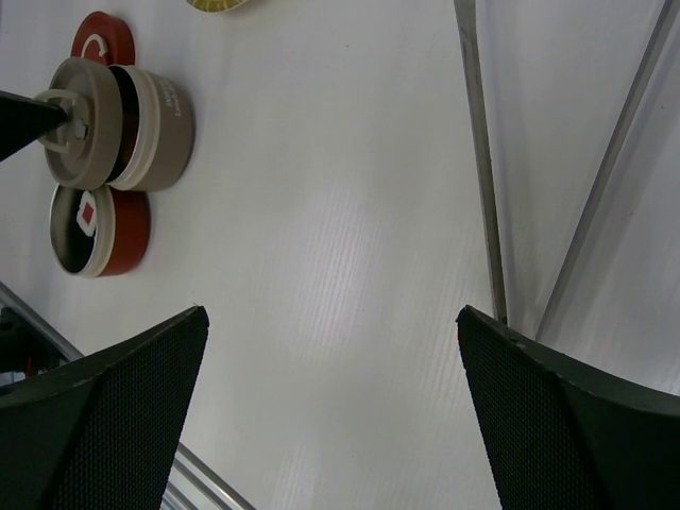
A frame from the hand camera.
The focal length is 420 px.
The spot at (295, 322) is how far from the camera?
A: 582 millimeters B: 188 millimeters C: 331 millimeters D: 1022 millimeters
C
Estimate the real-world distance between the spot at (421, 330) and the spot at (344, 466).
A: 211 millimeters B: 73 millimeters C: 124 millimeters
C
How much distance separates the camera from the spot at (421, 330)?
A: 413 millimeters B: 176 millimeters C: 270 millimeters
C
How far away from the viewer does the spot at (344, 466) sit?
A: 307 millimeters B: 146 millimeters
A
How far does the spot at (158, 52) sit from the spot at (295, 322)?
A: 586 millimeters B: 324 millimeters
B
